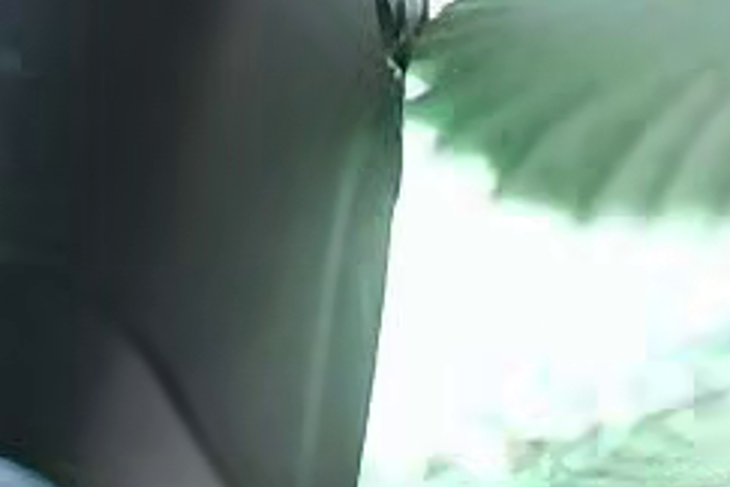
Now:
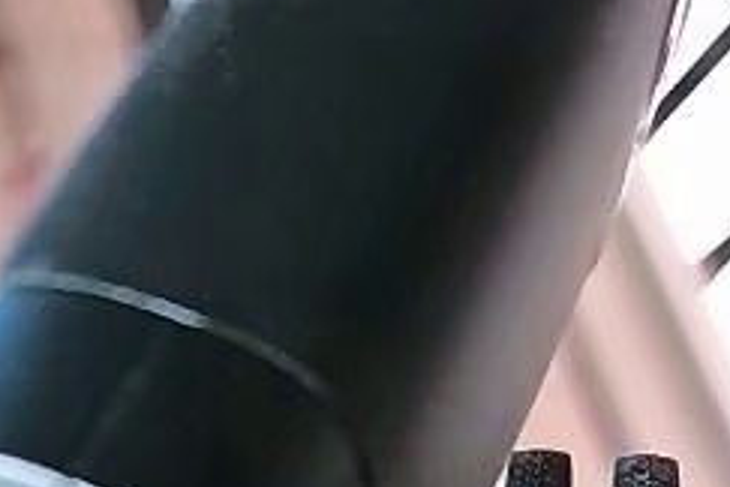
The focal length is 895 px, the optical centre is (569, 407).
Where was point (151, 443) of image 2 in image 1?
on the gripper
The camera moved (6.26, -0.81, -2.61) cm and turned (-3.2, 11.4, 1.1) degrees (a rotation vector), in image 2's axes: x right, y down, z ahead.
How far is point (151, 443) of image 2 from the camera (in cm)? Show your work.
Same point in image 1: it moves with the camera, so can't triangulate
Depth by eye ~ 5.3 cm
